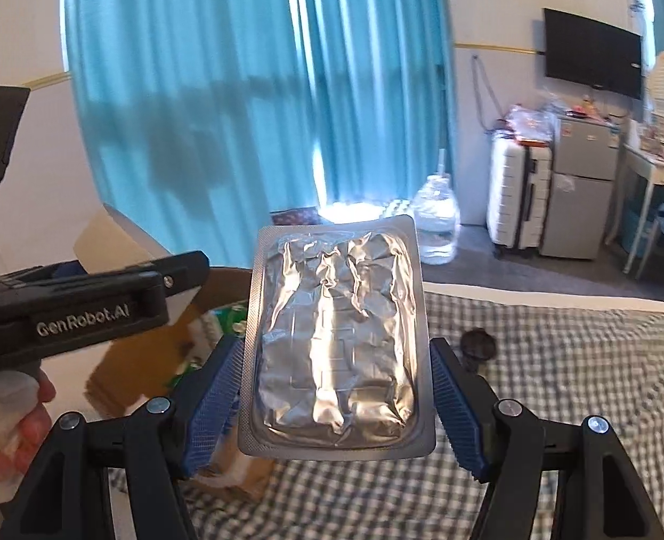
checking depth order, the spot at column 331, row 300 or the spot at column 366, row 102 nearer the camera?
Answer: The spot at column 331, row 300 is in front.
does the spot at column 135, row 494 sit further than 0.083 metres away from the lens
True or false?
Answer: False.
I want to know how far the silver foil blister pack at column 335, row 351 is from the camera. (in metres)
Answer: The silver foil blister pack at column 335, row 351 sits about 0.10 metres away.
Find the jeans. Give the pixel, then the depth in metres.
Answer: I can't see the jeans here.
